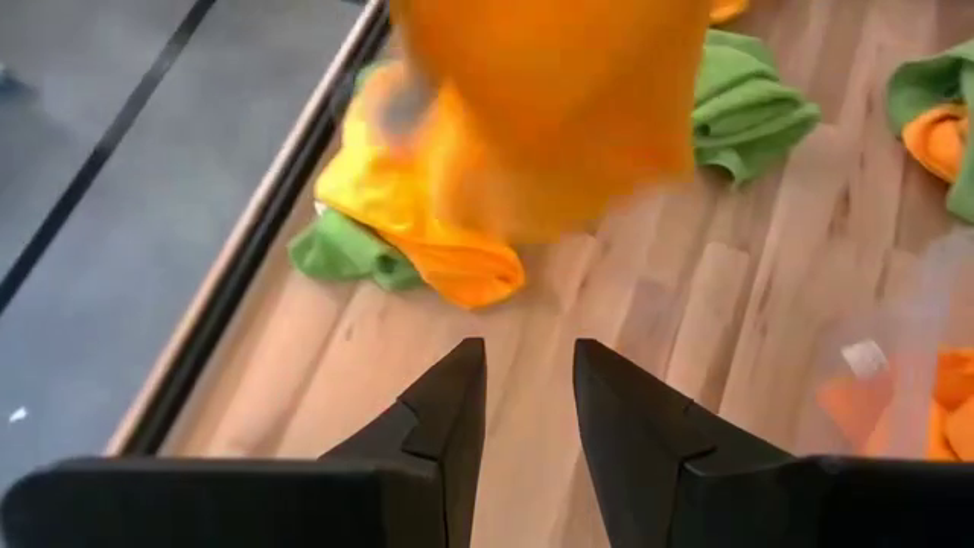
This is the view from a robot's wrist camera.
Q1. How far ahead of the fingertips, along the gripper's axis, is the green towel near (755, 116)? (in cm) Number only.
A1. 33

Q2. Is the green towel near (755, 116) leftwards compared to the claw? Return a boolean.
A2. False

